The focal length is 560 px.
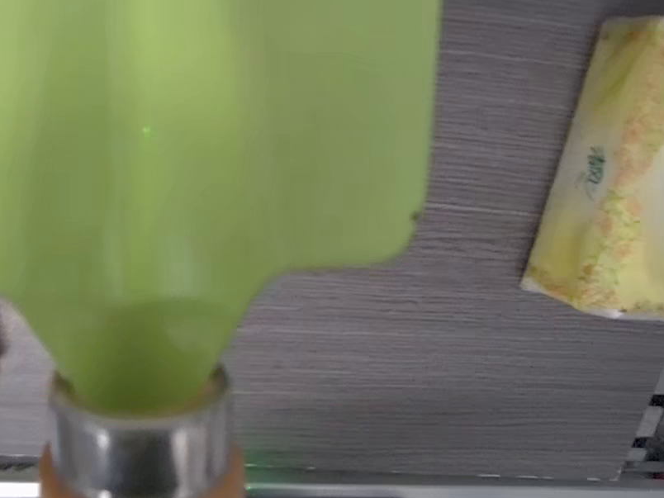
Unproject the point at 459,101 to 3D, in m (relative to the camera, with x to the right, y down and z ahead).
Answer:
(0.056, -0.066, 0.306)

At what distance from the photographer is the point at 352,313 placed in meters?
0.317

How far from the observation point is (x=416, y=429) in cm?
35.3

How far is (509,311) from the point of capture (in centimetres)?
35.0

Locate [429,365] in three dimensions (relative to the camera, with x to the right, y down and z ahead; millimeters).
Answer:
(50, 62, 343)

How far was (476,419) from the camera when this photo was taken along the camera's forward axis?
364mm

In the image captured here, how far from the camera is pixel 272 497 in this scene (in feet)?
1.092

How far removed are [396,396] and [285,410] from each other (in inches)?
2.55

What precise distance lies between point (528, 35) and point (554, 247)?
0.097 meters

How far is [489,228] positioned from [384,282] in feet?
0.196

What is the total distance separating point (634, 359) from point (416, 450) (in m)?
0.133

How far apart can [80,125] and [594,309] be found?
308mm

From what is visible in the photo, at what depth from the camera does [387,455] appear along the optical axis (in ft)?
1.152

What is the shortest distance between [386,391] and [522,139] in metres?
0.141

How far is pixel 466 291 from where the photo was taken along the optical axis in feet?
1.106

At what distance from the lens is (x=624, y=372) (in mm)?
388

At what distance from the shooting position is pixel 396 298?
1.061 feet

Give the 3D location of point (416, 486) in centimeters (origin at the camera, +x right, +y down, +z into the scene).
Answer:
(4.8, 13.7, 36.5)
